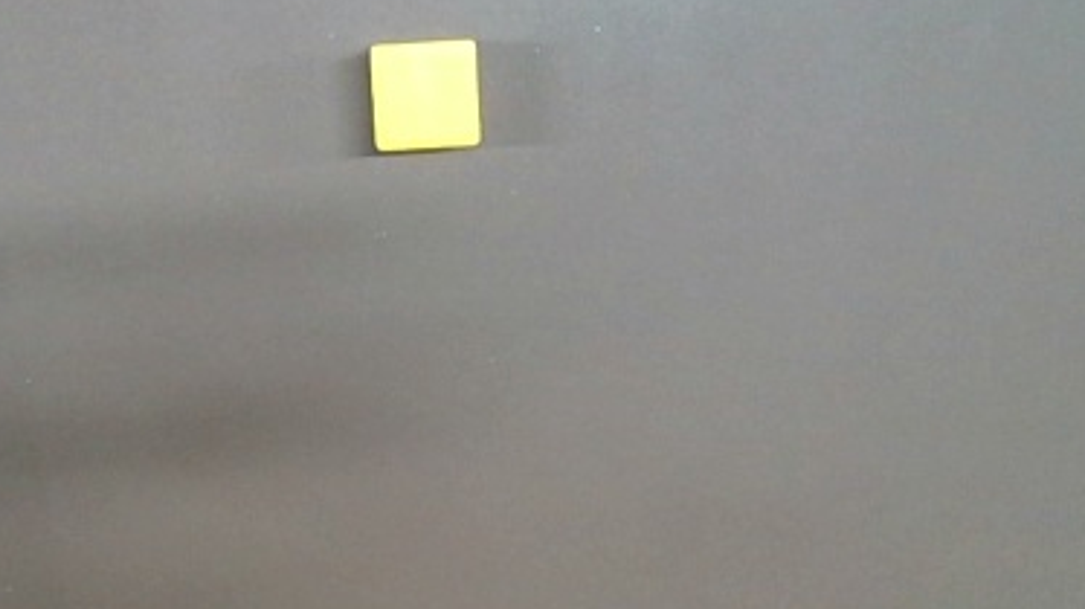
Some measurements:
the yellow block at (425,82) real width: 1.9 inches
